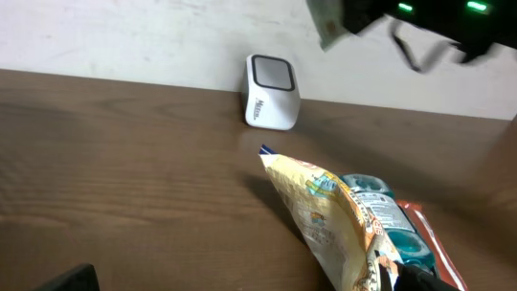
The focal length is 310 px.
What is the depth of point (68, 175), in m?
0.339
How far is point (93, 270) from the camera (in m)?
0.094
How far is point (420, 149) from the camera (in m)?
0.592
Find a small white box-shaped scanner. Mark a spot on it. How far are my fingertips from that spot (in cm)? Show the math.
Where the fingertips would meet: pixel (241, 283), depth ≈ 9.5 cm
Small white box-shaped scanner: pixel (270, 91), depth ≈ 49.6 cm
Forward = object depth - fingertip depth = 49.6 - 9.5 = 40.1 cm
Right of the fingertips ≈ 4.2 cm
Down from the fingertips ≈ -16.4 cm
Total distance = sqrt(forward^2 + right^2 + down^2) = sqrt(40.1^2 + 4.2^2 + (-16.4)^2) = 43.5 cm
